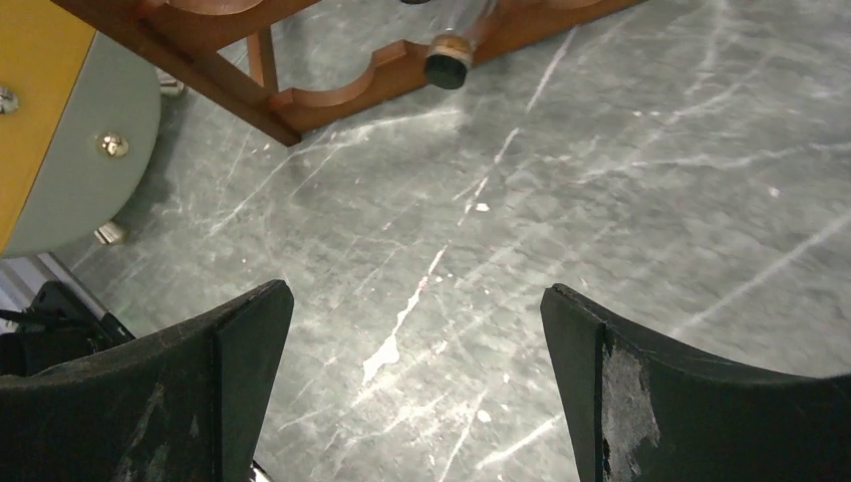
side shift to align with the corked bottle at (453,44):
right 1.8 centimeters
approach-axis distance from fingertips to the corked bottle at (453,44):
19.4 centimeters
